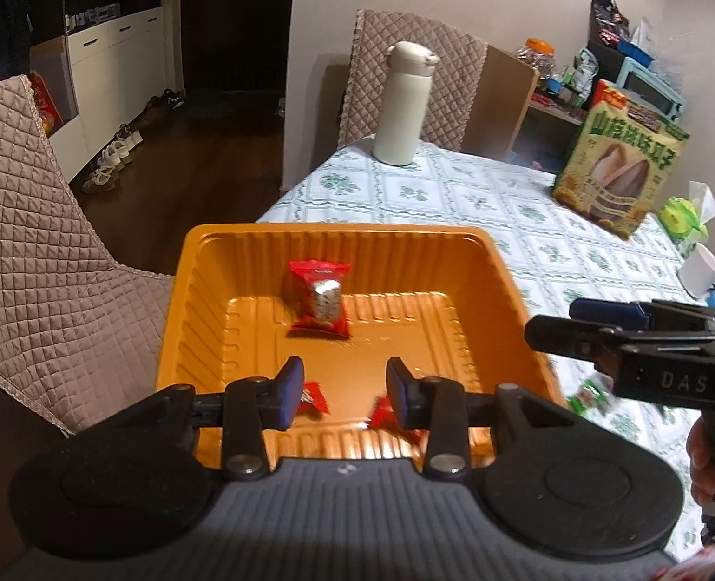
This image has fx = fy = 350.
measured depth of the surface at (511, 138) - 948 mm.
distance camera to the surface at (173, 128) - 1992 mm.
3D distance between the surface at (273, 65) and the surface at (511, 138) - 2162 mm.
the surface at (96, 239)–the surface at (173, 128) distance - 1860 mm.
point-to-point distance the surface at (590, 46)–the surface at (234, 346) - 1600 mm.
